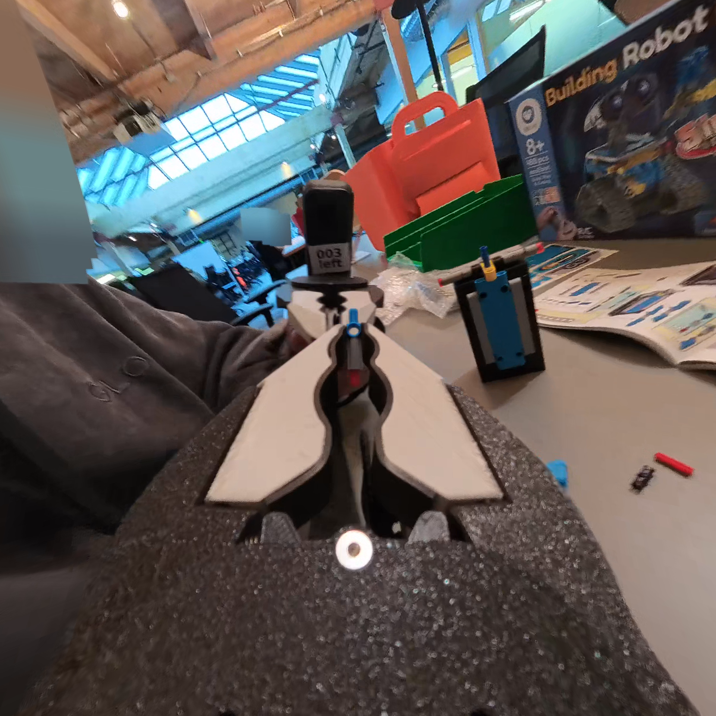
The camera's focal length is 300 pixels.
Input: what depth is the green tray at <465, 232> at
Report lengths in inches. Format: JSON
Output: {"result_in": 21.3}
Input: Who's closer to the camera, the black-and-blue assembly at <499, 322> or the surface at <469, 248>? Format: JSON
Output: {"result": "black-and-blue assembly at <499, 322>"}
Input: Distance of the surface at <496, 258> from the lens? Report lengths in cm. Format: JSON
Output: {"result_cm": 24.3}
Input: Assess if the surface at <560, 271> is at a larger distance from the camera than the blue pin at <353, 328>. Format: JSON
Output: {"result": true}
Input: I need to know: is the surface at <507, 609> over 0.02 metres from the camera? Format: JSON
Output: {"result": true}
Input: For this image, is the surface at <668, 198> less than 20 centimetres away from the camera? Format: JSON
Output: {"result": false}
